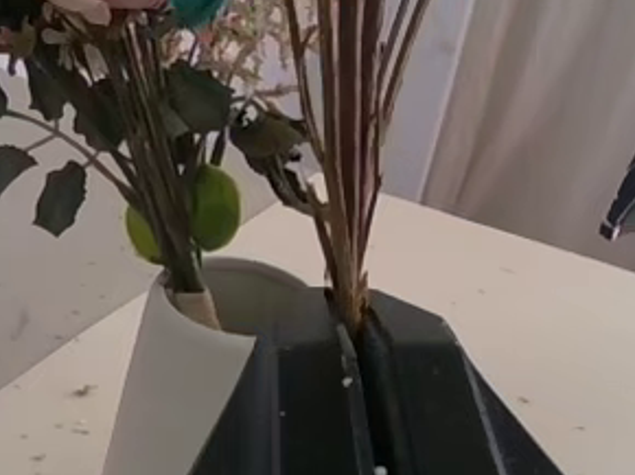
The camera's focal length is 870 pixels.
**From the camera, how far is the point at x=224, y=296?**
about 26.7 cm

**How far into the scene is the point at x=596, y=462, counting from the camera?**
about 47.3 cm

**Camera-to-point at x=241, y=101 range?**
about 22.5 cm

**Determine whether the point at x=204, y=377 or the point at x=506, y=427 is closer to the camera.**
the point at x=506, y=427

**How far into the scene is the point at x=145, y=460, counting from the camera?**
about 25.0 cm

